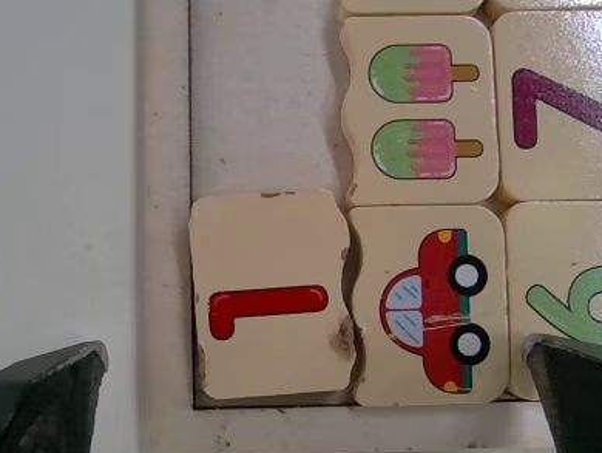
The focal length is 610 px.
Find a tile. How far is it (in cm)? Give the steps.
Position in the image: (269, 251)
Edges: (267, 196), (278, 395)
Size in pixels = √((278 - 267)² + (395 - 196)²) = 199 px
Real size ≈ 3.5 cm
Distance = focal length · real size / size in pixels = 610 · 3.5 / 199 = 10.7 cm
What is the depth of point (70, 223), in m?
0.11
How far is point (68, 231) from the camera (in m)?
0.11
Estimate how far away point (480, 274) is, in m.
0.11
